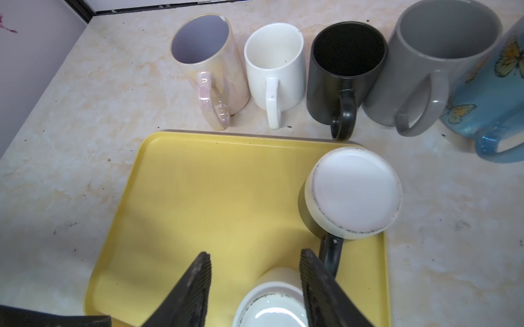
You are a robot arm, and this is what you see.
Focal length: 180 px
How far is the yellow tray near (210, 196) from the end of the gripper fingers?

roughly 19.7 cm

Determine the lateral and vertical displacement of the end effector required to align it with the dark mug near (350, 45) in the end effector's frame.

Go 12.7 cm right and 10.0 cm up.

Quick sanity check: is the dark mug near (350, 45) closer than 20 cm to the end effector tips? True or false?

false

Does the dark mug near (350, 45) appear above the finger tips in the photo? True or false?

True.

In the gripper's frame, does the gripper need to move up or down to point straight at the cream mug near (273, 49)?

It's up in the gripper's frame.

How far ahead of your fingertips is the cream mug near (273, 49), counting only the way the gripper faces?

25.5 cm along the approach axis.

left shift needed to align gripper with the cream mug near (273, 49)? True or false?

false

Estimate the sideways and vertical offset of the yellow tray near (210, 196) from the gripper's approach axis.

You'd move 6.5 cm left and 9.1 cm down.

